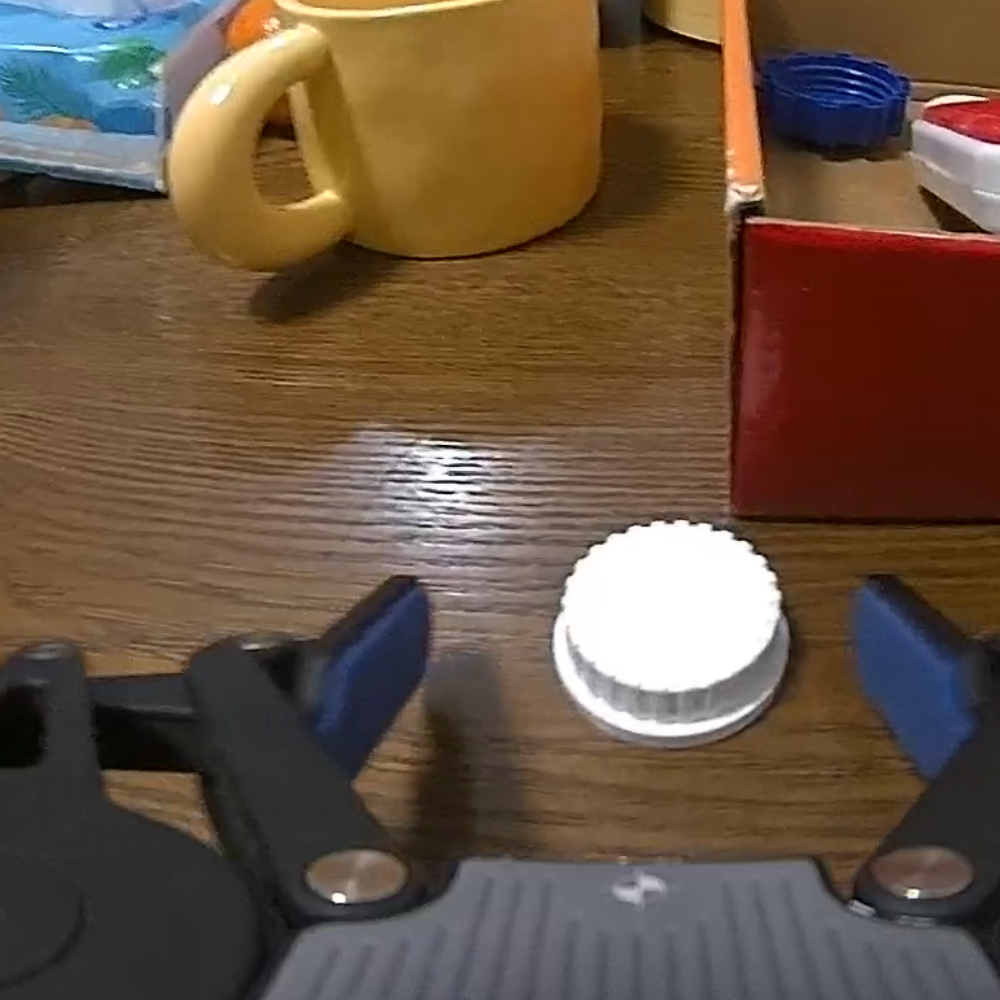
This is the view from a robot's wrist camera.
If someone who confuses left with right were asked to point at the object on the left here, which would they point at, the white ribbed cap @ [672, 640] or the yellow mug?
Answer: The white ribbed cap
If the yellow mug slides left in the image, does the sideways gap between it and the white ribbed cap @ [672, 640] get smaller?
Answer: No
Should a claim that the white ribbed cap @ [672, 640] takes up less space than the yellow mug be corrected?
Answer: No
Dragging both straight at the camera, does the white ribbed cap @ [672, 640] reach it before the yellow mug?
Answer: Yes
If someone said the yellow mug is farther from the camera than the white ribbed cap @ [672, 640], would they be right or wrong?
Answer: Right
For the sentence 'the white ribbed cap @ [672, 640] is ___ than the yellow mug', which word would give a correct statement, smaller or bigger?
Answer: Smaller
